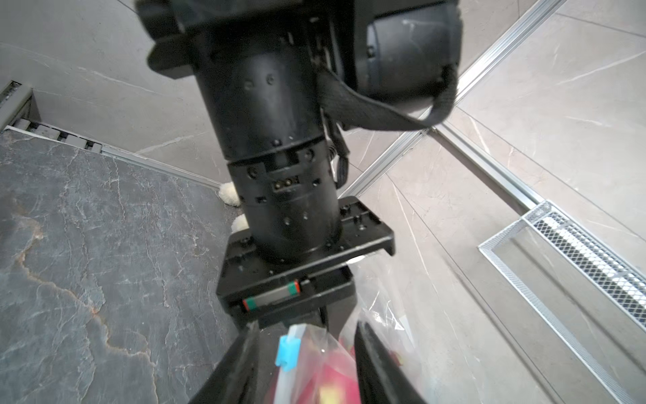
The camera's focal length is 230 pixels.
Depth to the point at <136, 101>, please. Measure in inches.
15.1
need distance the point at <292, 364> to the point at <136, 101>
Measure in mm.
458
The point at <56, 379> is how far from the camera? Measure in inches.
7.4
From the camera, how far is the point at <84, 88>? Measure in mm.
348
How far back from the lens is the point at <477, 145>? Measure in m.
0.571
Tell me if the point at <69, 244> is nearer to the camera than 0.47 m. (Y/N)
Y
